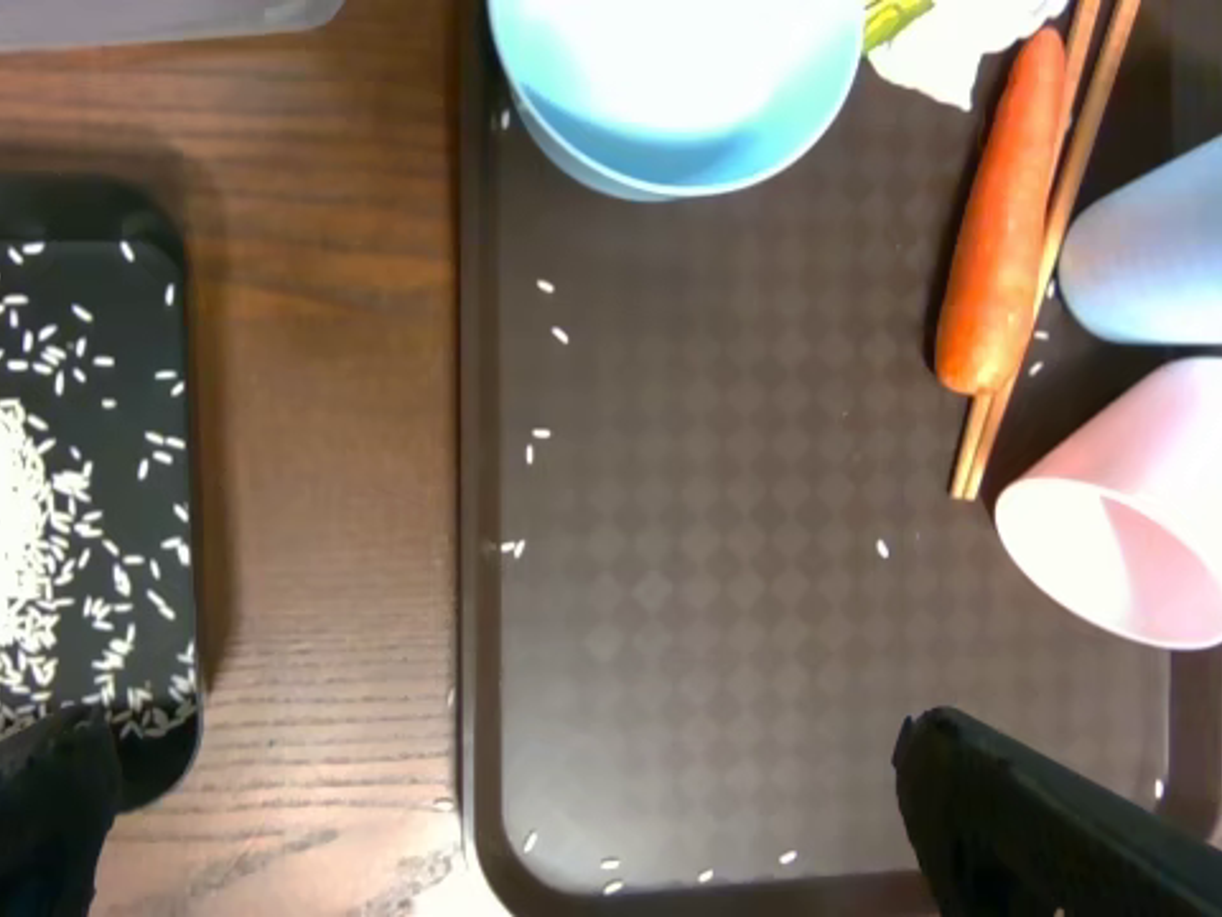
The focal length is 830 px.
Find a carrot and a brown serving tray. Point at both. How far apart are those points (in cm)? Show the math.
Carrot: pixel (986, 317), depth ≈ 28.9 cm
Brown serving tray: pixel (709, 648), depth ≈ 30.2 cm
Offset in the image plane ≈ 15.2 cm
Depth offset = 30.2 − 28.9 = 1.3 cm
Straight-line distance = √(offset in the image plane² + depth offset²) = √(15.2² + 1.3²) = 15.3 cm
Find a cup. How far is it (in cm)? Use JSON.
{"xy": [1162, 462], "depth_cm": 26.0}
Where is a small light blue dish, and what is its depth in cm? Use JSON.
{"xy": [681, 92], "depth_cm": 29.3}
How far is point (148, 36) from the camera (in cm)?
27.3
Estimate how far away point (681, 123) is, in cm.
29.4
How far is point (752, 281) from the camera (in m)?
0.302
